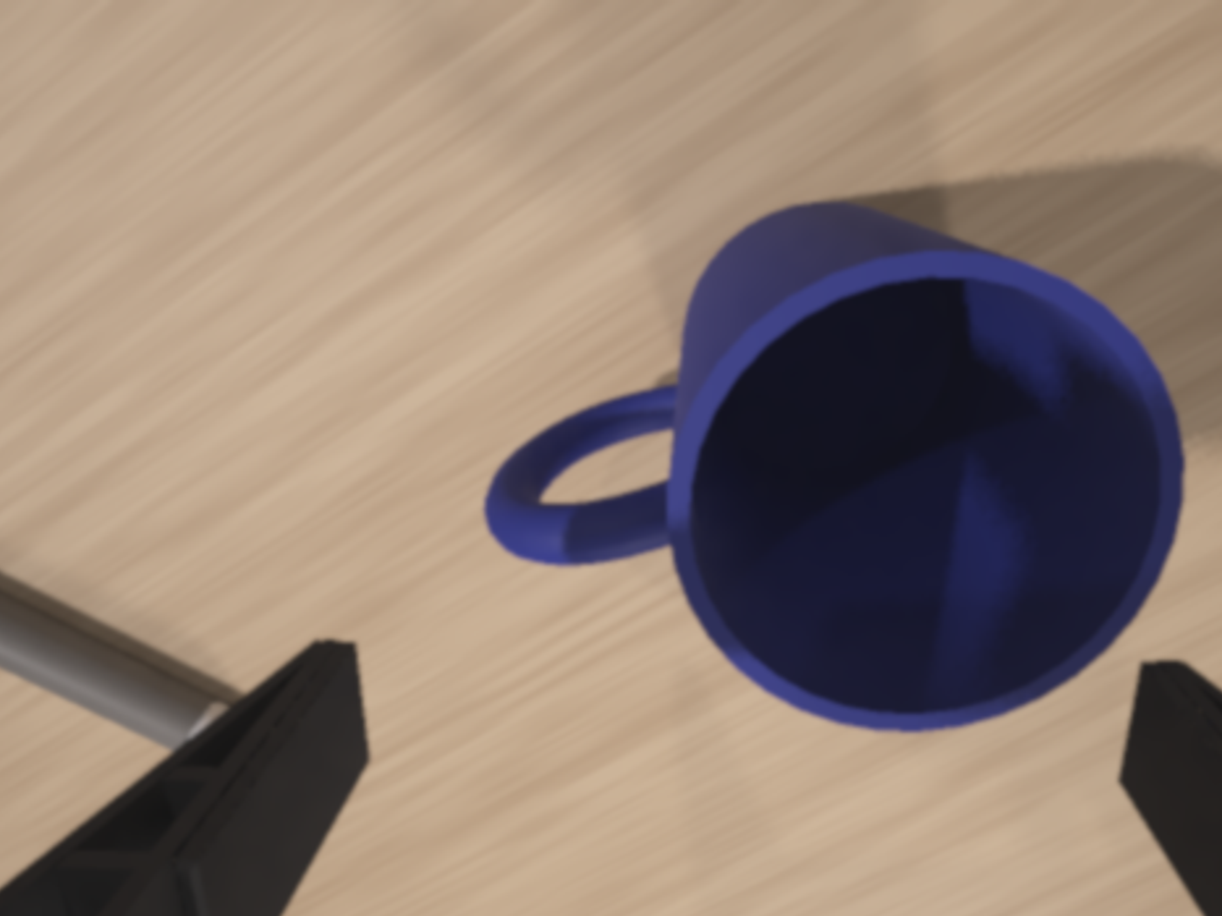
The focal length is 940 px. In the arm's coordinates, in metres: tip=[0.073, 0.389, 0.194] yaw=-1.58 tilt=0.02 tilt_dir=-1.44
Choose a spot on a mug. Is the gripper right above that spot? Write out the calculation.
Mug: pixel (883, 472)
Going straight down, the gripper lands at: (719, 415)
Offset right in the image ≈ 0.038 m
Offset up in the image ≈ -0.010 m
Image right, in the arm's axes = (cos(yaw), sin(yaw)) = (cos(-1.58), sin(-1.58)) = (-0.009, -1.000)
Image up, in the arm's axes = (-sin(yaw), cos(yaw)) = (1.000, -0.009)
Move = offset right × image right + offset up × image up = 0.038 × (-0.009, -1.000) + (-0.010) × (1.000, -0.009) = (-0.010, -0.038) m
Target = tip + move = (0.073, 0.389) + (-0.010, -0.038) = (0.063, 0.351) m
Distance to move = √((-0.010)² + (-0.038)²) = 0.039 m
Lined up (within 0.02 m)? 0.039 ≥ 0.02, so no
